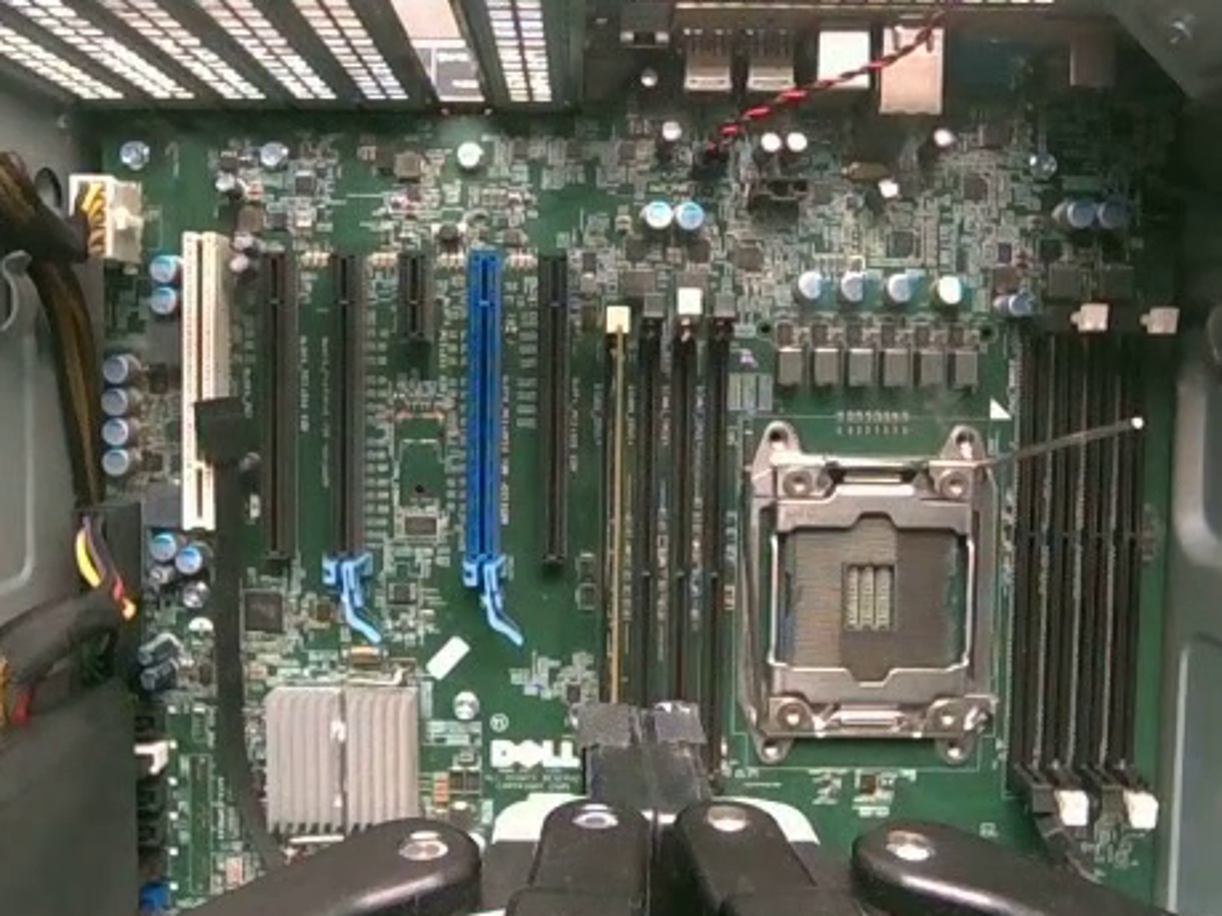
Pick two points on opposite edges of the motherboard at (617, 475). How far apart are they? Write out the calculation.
True size ≈ 32.4 cm
Endpoints: (109, 482), (1163, 468)
Size in pixels = √((1163 − 109)² + (482 − 468)²) = 1054 px
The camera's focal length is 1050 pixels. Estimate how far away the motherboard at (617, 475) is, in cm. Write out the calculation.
Depth = focal length × true size / size in pixels = 1050 × 32.4 / 1054 = 32.3 cm
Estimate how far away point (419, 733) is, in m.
0.32
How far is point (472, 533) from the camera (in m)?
0.31
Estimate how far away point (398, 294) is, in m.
0.31
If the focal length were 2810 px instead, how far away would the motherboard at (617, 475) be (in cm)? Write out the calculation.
Depth = focal length × true size / size in pixels = 2810 × 32.4 / 1054 = 86.4 cm
